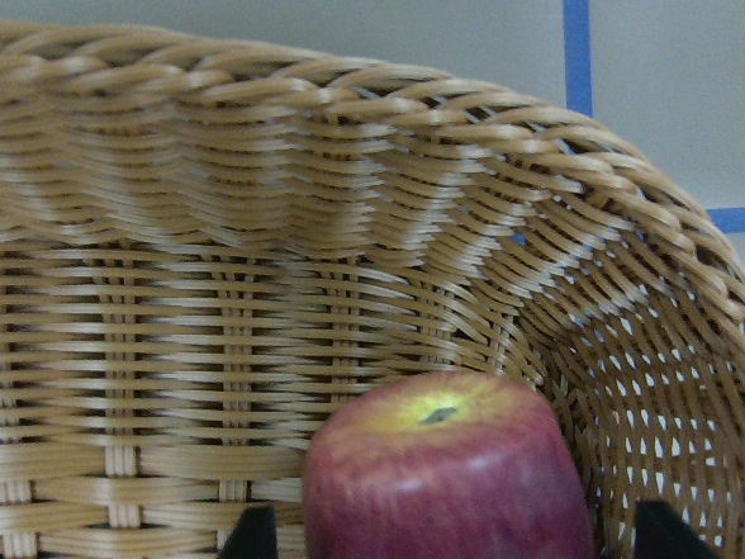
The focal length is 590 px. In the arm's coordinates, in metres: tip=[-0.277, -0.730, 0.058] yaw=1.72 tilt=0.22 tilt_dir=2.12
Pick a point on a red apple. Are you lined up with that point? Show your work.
Red apple: at (442, 487)
Where the gripper would land: (451, 516)
Error right in the picture ≈ -0.007 m
Error up in the picture ≈ 0.015 m
Picture right, in the arm's axes = (cos(yaw), sin(yaw)) = (cos(1.72), sin(1.72)) = (-0.149, 0.989)
Picture up, in the arm's axes = (-sin(yaw), cos(yaw)) = (-0.989, -0.149)
Move = error right · picture right + error up · picture up = -0.007 · (-0.149, 0.989) + 0.015 · (-0.989, -0.149) = (-0.014, -0.009) m
New position = tip + move = (-0.277, -0.730) + (-0.014, -0.009) = (-0.291, -0.739) m
Distance to move = √((-0.014)² + (-0.009)²) = 0.017 m
Lined up (within 0.02 m)? 0.017 < 0.02, so yes
